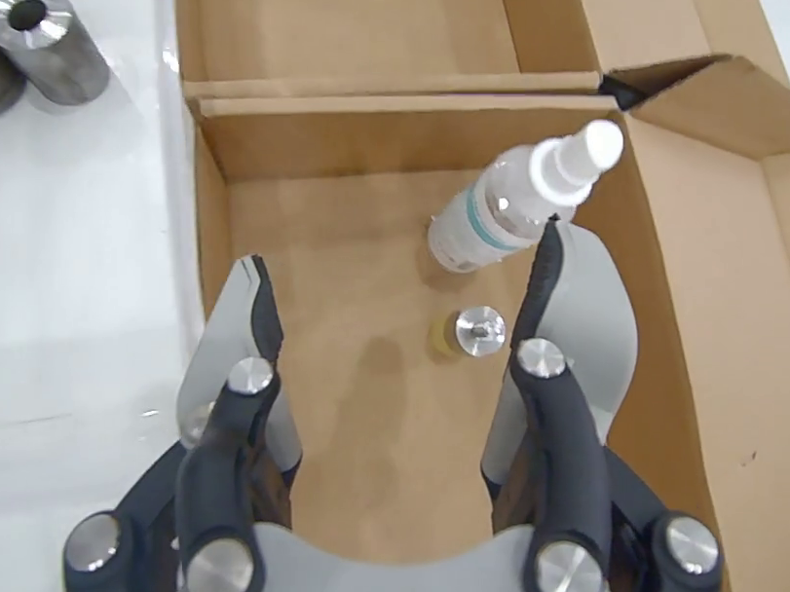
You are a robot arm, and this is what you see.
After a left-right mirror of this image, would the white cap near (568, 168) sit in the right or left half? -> left
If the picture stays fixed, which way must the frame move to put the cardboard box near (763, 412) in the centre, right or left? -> right
